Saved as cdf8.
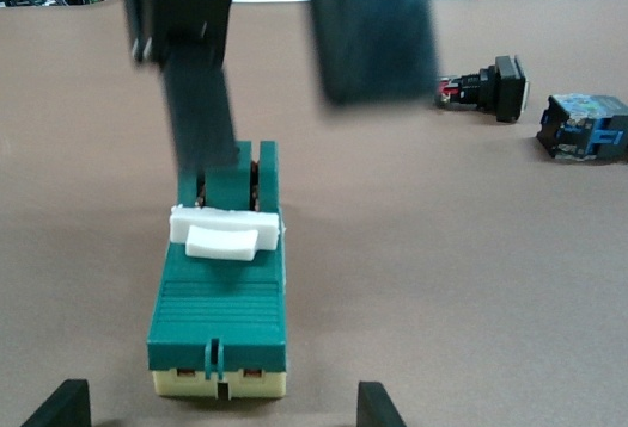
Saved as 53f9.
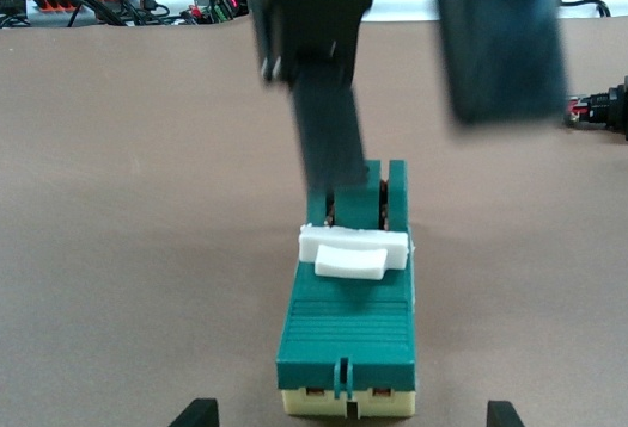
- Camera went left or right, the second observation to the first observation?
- Right.
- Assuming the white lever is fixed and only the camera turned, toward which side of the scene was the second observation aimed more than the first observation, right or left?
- Left.
